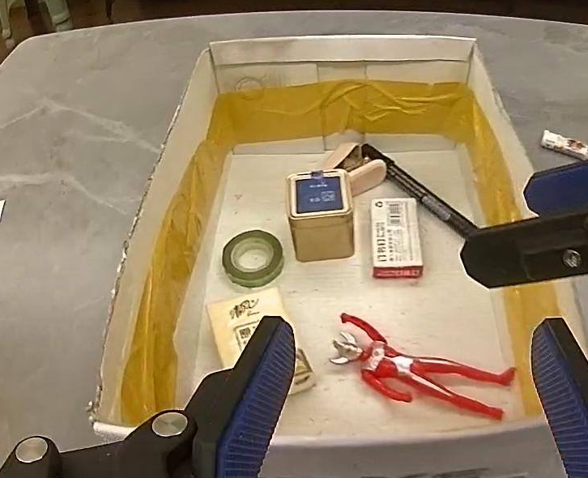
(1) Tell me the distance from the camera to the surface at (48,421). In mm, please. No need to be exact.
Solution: 326
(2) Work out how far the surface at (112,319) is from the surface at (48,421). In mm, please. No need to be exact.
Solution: 169
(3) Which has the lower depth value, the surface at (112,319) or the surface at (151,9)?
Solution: surface at (112,319)
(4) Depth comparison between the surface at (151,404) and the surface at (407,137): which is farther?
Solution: surface at (407,137)
